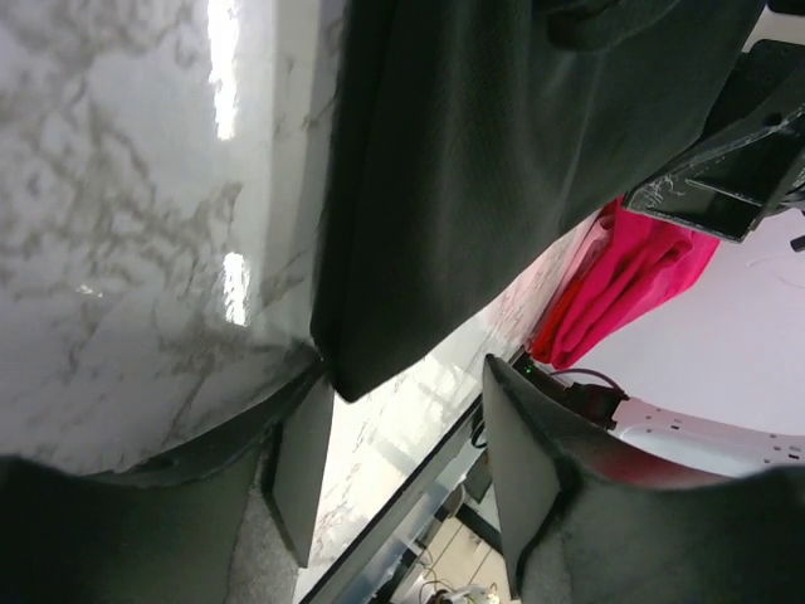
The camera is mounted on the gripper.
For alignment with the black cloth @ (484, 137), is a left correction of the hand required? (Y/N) N
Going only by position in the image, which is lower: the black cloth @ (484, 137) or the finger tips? the finger tips
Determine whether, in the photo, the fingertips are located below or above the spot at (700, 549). above
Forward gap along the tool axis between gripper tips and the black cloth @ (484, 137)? approx. 1.2 cm
